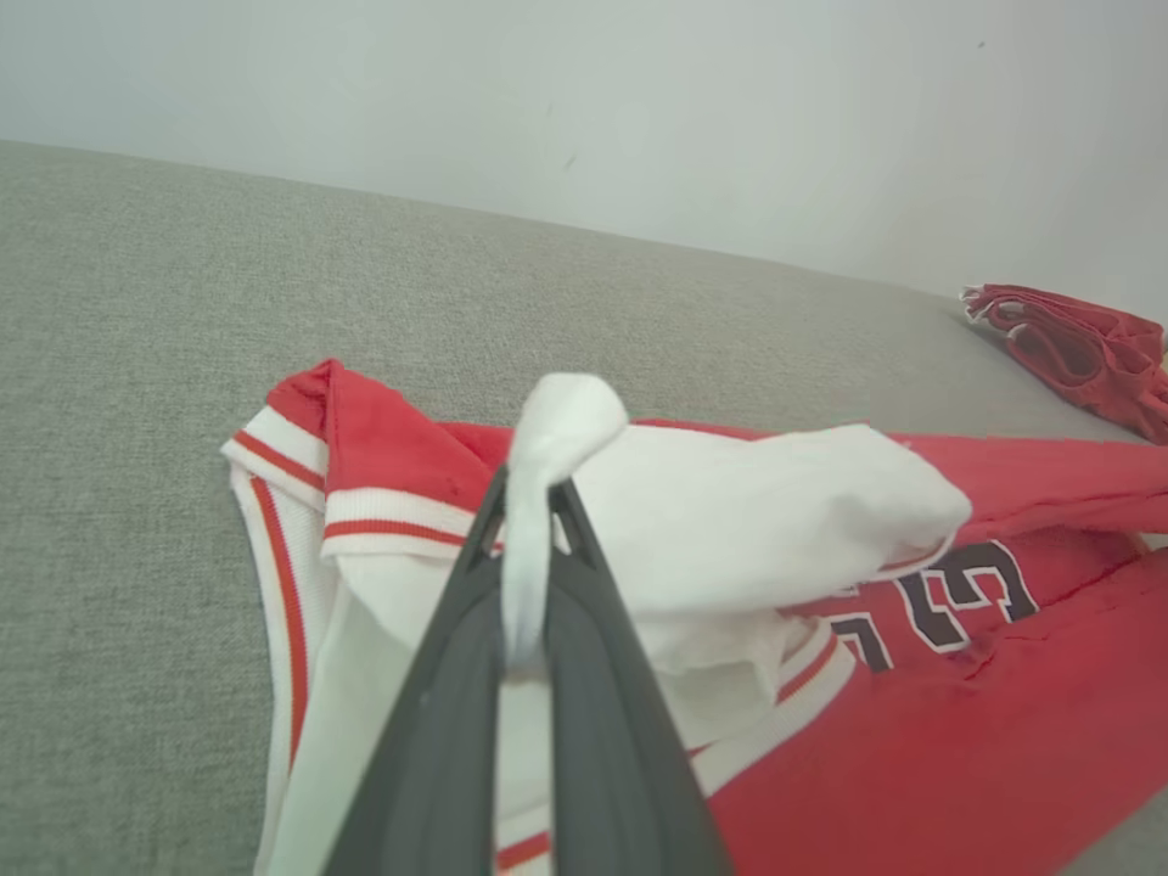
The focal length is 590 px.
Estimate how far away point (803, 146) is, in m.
0.582
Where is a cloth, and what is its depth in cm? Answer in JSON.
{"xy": [1084, 344], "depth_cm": 41.6}
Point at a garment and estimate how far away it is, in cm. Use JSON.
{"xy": [1084, 643], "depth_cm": 21.8}
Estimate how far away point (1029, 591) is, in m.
0.236
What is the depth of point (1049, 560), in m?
0.250
